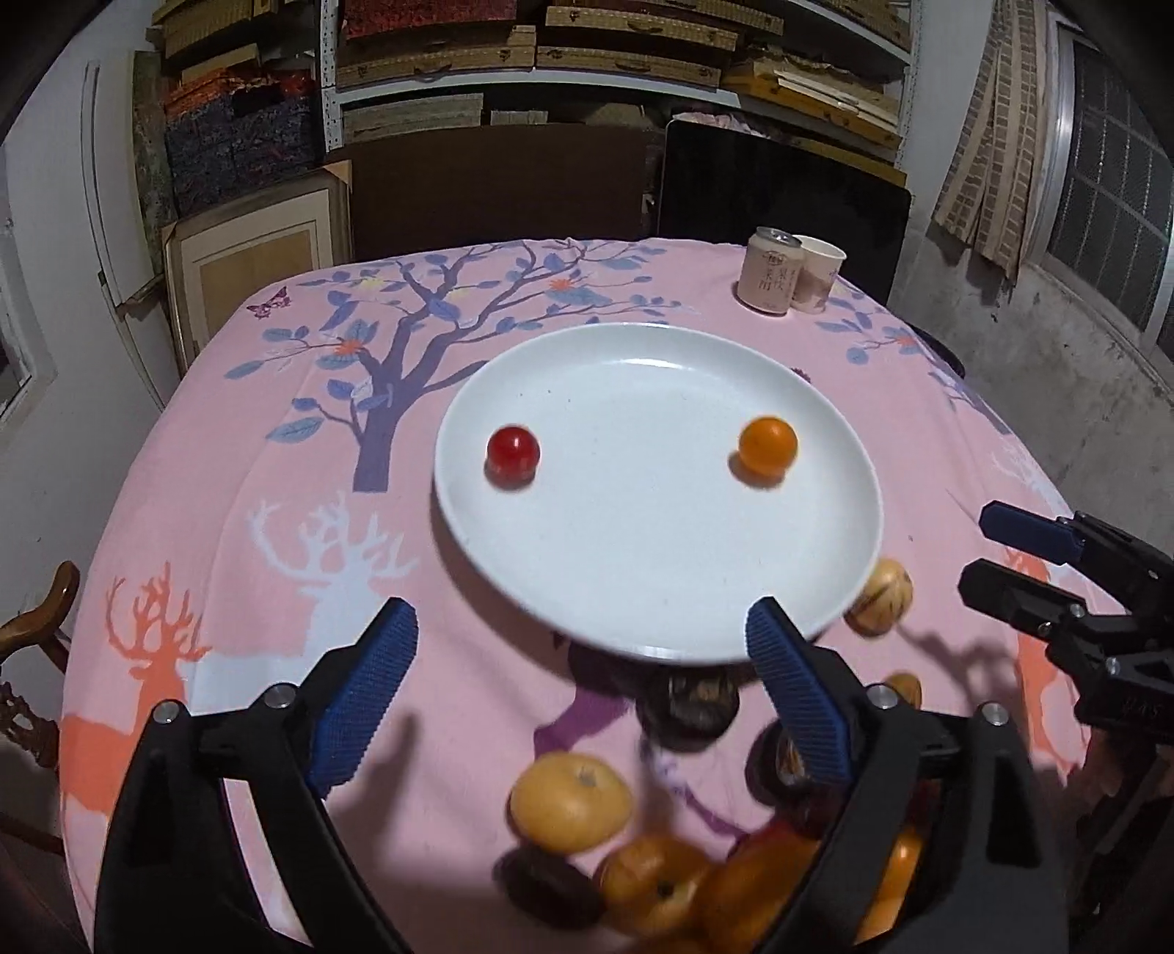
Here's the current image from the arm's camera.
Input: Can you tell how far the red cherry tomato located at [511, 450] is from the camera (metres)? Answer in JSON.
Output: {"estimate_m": 0.235}
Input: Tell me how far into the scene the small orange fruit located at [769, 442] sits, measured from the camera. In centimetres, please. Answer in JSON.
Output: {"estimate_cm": 24.6}
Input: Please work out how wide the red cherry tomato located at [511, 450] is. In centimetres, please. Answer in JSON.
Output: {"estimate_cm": 2.7}
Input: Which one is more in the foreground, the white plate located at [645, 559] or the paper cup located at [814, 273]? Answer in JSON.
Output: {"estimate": "white plate"}
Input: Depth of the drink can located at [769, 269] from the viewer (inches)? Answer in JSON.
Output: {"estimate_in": 16.4}
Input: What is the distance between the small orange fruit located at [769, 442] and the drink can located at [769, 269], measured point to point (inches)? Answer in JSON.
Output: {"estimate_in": 11.1}
